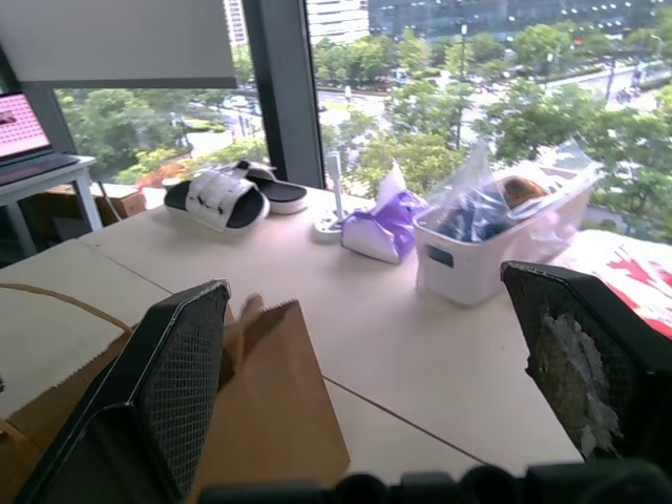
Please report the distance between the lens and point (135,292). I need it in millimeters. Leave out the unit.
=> 563
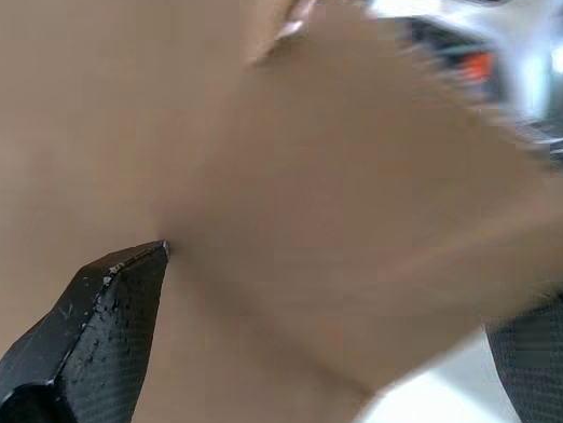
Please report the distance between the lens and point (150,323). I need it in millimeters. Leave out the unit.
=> 85
